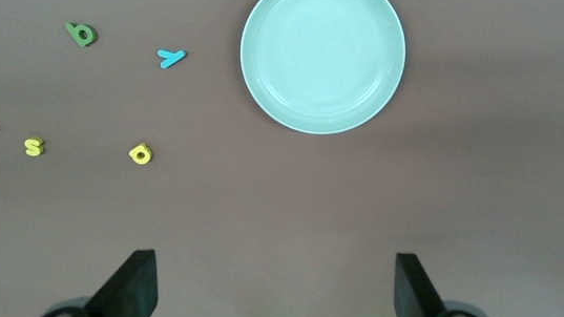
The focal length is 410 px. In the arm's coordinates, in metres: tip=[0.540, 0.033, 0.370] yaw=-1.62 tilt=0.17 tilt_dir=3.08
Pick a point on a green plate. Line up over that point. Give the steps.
Green plate: pixel (324, 51)
Going straight down, the gripper lands at: (295, 78)
Gap right in the picture ≈ 0.036 m
Gap up in the picture ≈ 0.034 m
Picture right, in the arm's axes = (cos(yaw), sin(yaw)) = (cos(-1.62), sin(-1.62)) = (-0.049, -0.999)
Picture up, in the arm's axes = (-sin(yaw), cos(yaw)) = (0.999, -0.049)
Move = gap right × picture right + gap up × picture up = 0.036 × (-0.049, -0.999) + 0.034 × (0.999, -0.049) = (0.032, -0.038) m
Target = tip + move = (0.540, 0.033) + (0.032, -0.038) = (0.572, -0.005) m
Distance to move = √(0.032² + (-0.038)²) = 0.050 m
Lined up before the move (within 0.02 m)? 0.050 ≥ 0.02, so no
